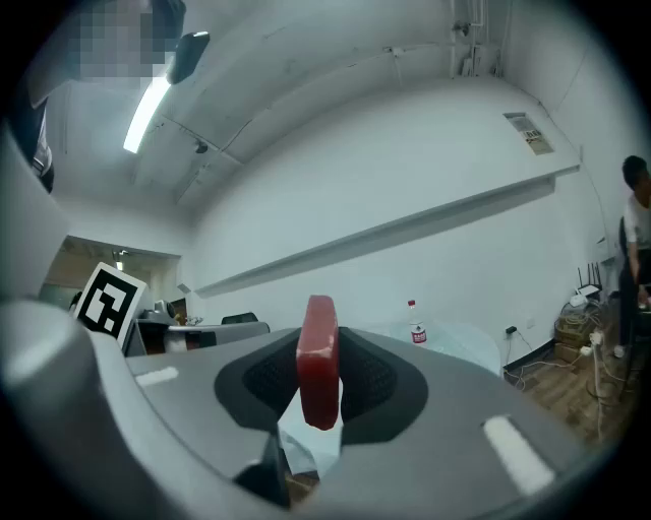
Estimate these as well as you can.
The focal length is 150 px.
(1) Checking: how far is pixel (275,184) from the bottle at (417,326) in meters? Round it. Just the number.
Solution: 1.8
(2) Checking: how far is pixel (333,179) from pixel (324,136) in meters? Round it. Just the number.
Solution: 0.6
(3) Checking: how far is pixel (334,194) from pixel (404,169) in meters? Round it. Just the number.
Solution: 0.6
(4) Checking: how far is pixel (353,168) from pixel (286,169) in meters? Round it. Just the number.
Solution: 0.8
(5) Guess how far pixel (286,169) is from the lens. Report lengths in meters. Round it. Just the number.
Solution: 1.6
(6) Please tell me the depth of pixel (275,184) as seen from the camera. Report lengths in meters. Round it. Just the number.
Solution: 1.6
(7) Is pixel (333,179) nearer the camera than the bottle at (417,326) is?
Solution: no
